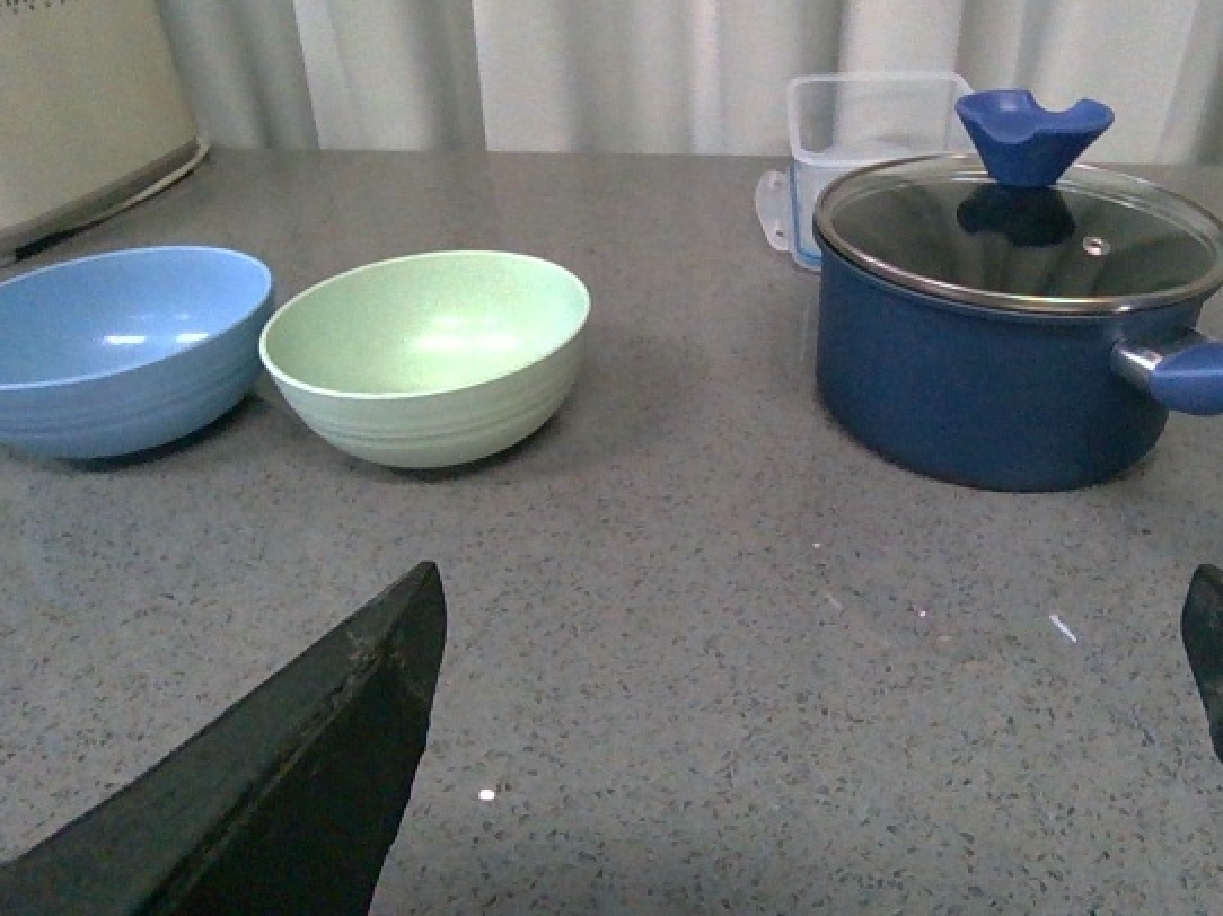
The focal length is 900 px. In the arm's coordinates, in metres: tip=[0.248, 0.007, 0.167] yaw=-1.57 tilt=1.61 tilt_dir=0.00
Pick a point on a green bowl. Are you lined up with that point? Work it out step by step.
Green bowl: pixel (427, 355)
Where the gripper would land if it went straight down: below the picture
Gap right in the picture ~ -0.152 m
Gap up in the picture ~ 0.303 m
Picture right, in the arm's axes = (cos(yaw), sin(yaw)) = (cos(-1.57), sin(-1.57)) = (0.001, -1.000)
Picture up, in the arm's axes = (-sin(yaw), cos(yaw)) = (1.000, 0.001)
Move = gap right * picture right + gap up * picture up = -0.152 * (0.001, -1.000) + 0.303 * (1.000, 0.001) = (0.303, 0.152) m
New position = tip + move = (0.248, 0.007) + (0.303, 0.152) = (0.551, 0.159) m
Length of the move = sqrt(0.303**2 + 0.152**2) = 0.339 m
Lined up (within 0.02 m)? 0.339 >= 0.02, so no
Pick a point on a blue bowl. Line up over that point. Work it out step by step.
Blue bowl: pixel (113, 346)
Where the gripper would land if it went straight down: below the picture
Gap right in the picture ~ -0.304 m
Gap up in the picture ~ 0.307 m
Picture right, in the arm's axes = (cos(yaw), sin(yaw)) = (cos(-1.57), sin(-1.57)) = (0.001, -1.000)
Picture up, in the arm's axes = (-sin(yaw), cos(yaw)) = (1.000, 0.001)
Move = gap right * picture right + gap up * picture up = -0.304 * (0.001, -1.000) + 0.307 * (1.000, 0.001) = (0.307, 0.304) m
New position = tip + move = (0.248, 0.007) + (0.307, 0.304) = (0.555, 0.311) m
Length of the move = sqrt(0.307**2 + 0.304**2) = 0.432 m
Lined up to begin with (within 0.02 m)? 0.432 >= 0.02, so no
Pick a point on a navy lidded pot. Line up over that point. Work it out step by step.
Navy lidded pot: pixel (1016, 341)
Where the gripper would land if it went straight down: below the picture
Gap right in the picture ~ 0.093 m
Gap up in the picture ~ 0.211 m
Picture right, in the arm's axes = (cos(yaw), sin(yaw)) = (cos(-1.57), sin(-1.57)) = (0.001, -1.000)
Picture up, in the arm's axes = (-sin(yaw), cos(yaw)) = (1.000, 0.001)
Move = gap right * picture right + gap up * picture up = 0.093 * (0.001, -1.000) + 0.211 * (1.000, 0.001) = (0.211, -0.093) m
New position = tip + move = (0.248, 0.007) + (0.211, -0.093) = (0.459, -0.086) m
Length of the move = sqrt(0.211**2 + (-0.093)**2) = 0.231 m
Lined up to begin with (within 0.02 m)? 0.231 >= 0.02, so no
